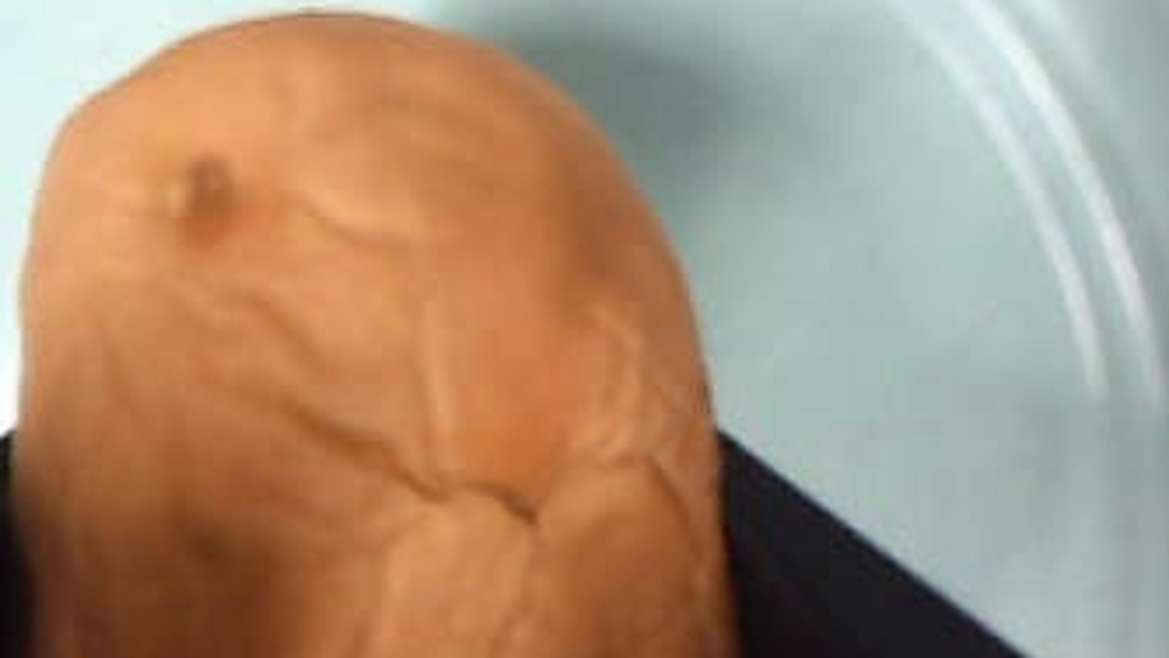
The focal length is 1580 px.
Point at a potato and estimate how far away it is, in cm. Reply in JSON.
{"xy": [383, 649], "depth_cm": 8.6}
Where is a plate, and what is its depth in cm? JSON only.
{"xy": [999, 138], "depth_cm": 16.3}
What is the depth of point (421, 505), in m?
0.089
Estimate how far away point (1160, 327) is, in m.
0.157
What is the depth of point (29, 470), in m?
0.099
